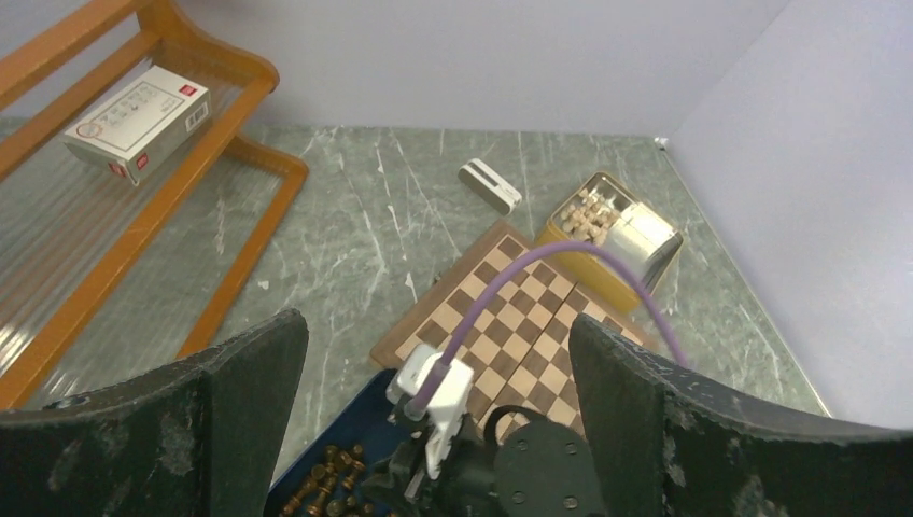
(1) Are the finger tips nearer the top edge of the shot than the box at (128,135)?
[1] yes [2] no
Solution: 2
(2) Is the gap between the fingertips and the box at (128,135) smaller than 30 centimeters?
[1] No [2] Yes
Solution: 1
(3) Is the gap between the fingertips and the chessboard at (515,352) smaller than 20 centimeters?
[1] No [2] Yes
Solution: 1
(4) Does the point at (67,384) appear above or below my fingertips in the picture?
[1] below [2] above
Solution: 1
